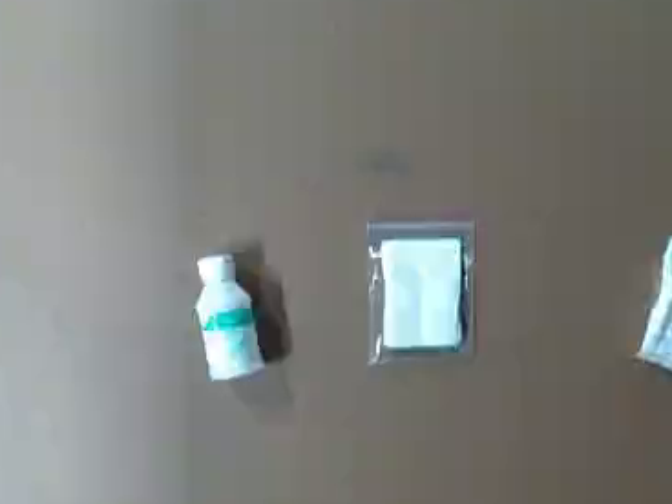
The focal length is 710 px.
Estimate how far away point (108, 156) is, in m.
0.598
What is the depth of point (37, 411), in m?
0.632
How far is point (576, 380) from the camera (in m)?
0.607
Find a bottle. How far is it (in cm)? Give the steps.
Pixel: (225, 305)
Edges: (213, 257), (238, 376)
Size in pixels = √((238 - 213)² + (376 - 257)²) = 122 px
Actual size ≈ 10.0 cm
Depth = focal length · actual size / size in pixels = 710 · 10.0 / 122 = 58.2 cm
